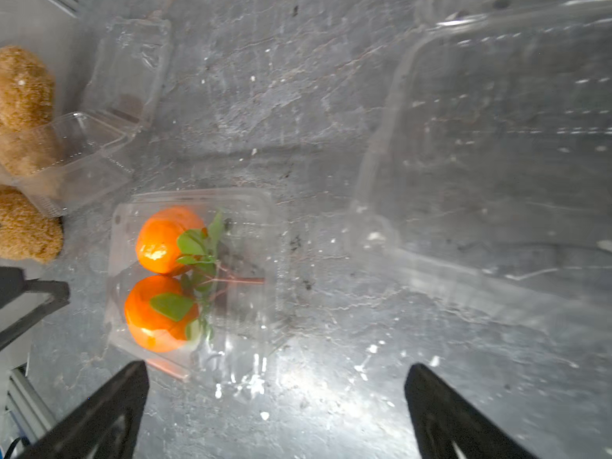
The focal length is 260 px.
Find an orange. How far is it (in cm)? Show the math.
Pixel: (159, 334)
Edge pixels: (127, 298), (186, 326)
Span in the image = sqrt((186 - 127)^2 + (326 - 298)^2) = 65 px
Physical span: about 5.4 cm
Distance = focal length * physical span / span in the image = 260 * 5.4 / 65 = 21.6 cm
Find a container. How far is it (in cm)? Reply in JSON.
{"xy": [221, 358], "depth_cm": 25.1}
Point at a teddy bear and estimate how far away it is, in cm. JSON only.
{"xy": [5, 100], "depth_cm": 37.4}
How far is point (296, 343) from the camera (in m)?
0.212
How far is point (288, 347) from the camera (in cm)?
21.6
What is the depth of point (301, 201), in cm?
21.9
